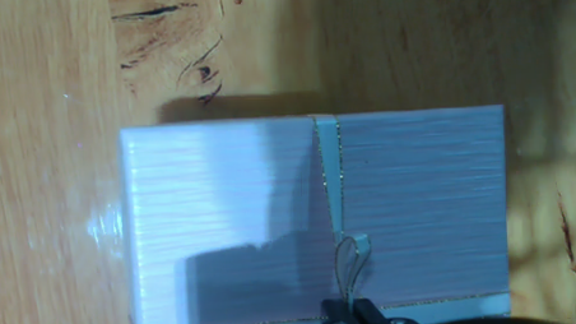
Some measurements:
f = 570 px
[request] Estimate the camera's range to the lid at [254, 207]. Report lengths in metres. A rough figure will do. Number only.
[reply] 0.17
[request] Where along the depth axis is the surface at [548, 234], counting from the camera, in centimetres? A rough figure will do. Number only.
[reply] 32
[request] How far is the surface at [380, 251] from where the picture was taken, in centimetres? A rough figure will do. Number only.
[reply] 18
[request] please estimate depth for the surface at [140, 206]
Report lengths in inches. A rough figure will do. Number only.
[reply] 7
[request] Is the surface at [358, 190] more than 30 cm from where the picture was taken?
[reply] Nope
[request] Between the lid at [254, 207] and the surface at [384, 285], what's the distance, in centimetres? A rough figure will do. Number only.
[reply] 5
